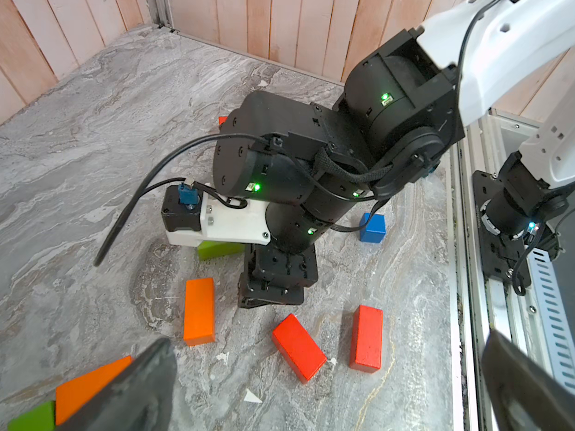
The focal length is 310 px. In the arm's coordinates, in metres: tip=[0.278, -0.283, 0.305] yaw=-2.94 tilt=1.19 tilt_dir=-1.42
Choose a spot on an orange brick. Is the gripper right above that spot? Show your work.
Orange brick: pixel (199, 330)
Where the gripper would land: (288, 424)
Gap right in the image ≈ -0.100 m
Gap up in the image ≈ 0.070 m
Image right, in the arm's axes = (cos(yaw), sin(yaw)) = (cos(-2.94), sin(-2.94)) = (-0.980, -0.200)
Image up, in the arm's axes = (-sin(yaw), cos(yaw)) = (0.200, -0.980)
Move = gap right × image right + gap up × image up = -0.100 × (-0.980, -0.200) + 0.070 × (0.200, -0.980) = (0.112, -0.049) m
New position = tip + move = (0.278, -0.283) + (0.112, -0.049) = (0.390, -0.332) m
Distance to move = √(0.112² + (-0.049)²) = 0.122 m
Lined up (within 0.02 m)? 0.122 ≥ 0.02, so no
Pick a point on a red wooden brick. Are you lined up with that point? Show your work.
Red wooden brick: pixel (301, 351)
Where the gripper would land: (288, 424)
Gap right in the image ≈ 0.007 m
Gap up in the image ≈ 0.056 m
Image right, in the arm's axes = (cos(yaw), sin(yaw)) = (cos(-2.94), sin(-2.94)) = (-0.980, -0.200)
Image up, in the arm's axes = (-sin(yaw), cos(yaw)) = (0.200, -0.980)
Move = gap right × image right + gap up × image up = 0.007 × (-0.980, -0.200) + 0.056 × (0.200, -0.980) = (0.004, -0.056) m
New position = tip + move = (0.278, -0.283) + (0.004, -0.056) = (0.282, -0.339) m
Distance to move = √(0.004² + (-0.056)²) = 0.056 m
Lined up (within 0.02 m)? 0.056 ≥ 0.02, so no
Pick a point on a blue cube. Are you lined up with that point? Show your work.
Blue cube: pixel (378, 230)
Where the gripper would land: (288, 424)
Gap right in the image ≈ 0.107 m
Gap up in the image ≈ 0.202 m
Image right, in the arm's axes = (cos(yaw), sin(yaw)) = (cos(-2.94), sin(-2.94)) = (-0.980, -0.200)
Image up, in the arm's axes = (-sin(yaw), cos(yaw)) = (0.200, -0.980)
Move = gap right × image right + gap up × image up = 0.107 × (-0.980, -0.200) + 0.202 × (0.200, -0.980) = (-0.064, -0.219) m
New position = tip + move = (0.278, -0.283) + (-0.064, -0.219) = (0.214, -0.502) m
Distance to move = √((-0.064)² + (-0.219)²) = 0.228 m
Lined up (within 0.02 m)? 0.228 ≥ 0.02, so no
